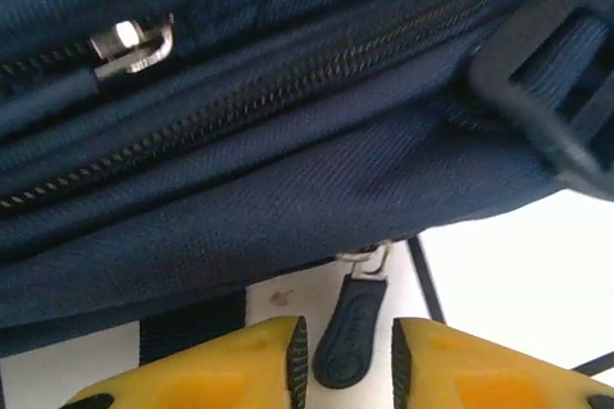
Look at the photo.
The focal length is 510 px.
(1) From the tips of the fingers, how far is it to the black strap buckle at x=577, y=110? (Unit: metres) Answer in JSON.
Solution: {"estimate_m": 0.058}
